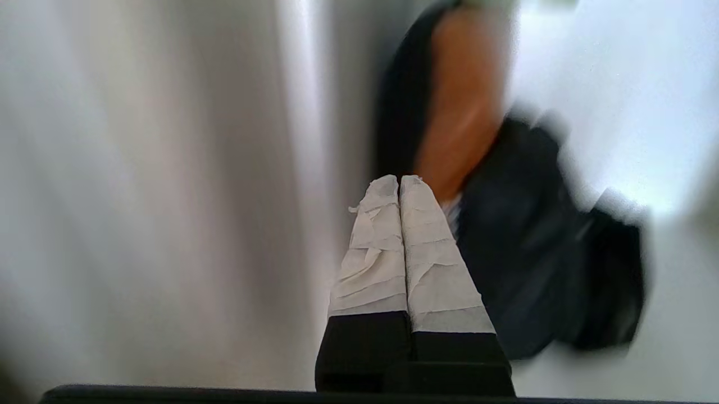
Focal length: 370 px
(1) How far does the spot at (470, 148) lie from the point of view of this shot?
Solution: 0.330 m
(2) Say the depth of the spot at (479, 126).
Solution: 0.318 m
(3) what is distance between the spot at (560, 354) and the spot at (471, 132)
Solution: 0.337 m
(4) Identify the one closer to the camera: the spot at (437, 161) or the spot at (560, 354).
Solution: The spot at (437, 161)
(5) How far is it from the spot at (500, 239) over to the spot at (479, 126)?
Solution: 0.116 m
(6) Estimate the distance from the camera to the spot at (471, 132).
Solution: 0.319 m
